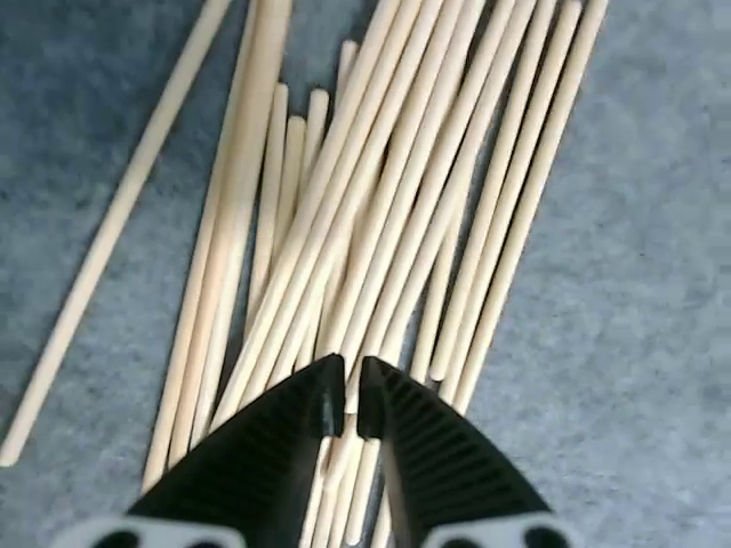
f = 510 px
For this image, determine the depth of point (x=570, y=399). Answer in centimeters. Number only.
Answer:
19.5
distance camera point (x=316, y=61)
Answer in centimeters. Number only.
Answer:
16.3
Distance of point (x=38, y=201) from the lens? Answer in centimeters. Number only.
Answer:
16.1
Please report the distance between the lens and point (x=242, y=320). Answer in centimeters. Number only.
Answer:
17.6
